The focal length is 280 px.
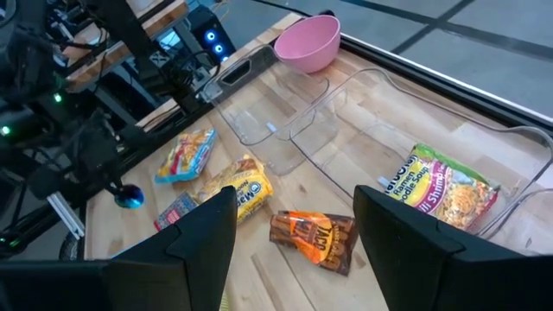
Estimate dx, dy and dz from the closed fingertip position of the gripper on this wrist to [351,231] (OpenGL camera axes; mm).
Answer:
(94, -86, -273)

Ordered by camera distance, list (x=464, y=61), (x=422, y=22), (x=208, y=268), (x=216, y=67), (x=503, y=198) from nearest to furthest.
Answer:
(x=208, y=268) < (x=503, y=198) < (x=216, y=67) < (x=464, y=61) < (x=422, y=22)

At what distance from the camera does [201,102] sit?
2.383 ft

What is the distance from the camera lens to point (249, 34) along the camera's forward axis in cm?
285.7

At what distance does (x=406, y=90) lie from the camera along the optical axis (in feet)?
1.637

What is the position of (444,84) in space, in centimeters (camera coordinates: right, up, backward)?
(28.1, 11.8, -46.2)

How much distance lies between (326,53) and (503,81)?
1.357 m

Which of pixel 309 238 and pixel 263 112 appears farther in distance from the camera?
pixel 263 112

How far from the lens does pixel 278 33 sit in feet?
2.712

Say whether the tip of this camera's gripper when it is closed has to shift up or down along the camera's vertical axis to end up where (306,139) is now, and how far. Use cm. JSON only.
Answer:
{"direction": "up", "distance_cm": 4.8}

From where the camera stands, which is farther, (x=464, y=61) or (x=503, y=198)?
(x=464, y=61)

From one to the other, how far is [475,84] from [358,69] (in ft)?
4.138

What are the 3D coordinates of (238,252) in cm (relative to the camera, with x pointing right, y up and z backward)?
(-5.6, -15.3, -44.1)

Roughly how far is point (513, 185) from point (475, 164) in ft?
0.154

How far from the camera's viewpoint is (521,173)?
0.344m

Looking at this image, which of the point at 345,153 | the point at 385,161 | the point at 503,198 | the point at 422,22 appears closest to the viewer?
the point at 503,198

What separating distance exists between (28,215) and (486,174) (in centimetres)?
99.3

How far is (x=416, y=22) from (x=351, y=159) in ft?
6.598

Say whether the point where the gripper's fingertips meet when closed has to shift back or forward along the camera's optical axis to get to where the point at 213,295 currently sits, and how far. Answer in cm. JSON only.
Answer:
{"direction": "back", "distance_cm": 3.3}

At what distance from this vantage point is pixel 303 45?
66.2 centimetres

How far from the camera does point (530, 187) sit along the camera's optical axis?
0.332 metres

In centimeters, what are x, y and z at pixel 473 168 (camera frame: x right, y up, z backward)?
(26.5, -1.8, -37.1)

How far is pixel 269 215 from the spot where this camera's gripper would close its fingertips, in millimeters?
359

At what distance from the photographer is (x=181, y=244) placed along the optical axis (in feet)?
0.210

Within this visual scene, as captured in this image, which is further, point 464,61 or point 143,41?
point 464,61

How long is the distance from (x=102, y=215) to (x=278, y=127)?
0.458 m

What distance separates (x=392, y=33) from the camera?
2018mm
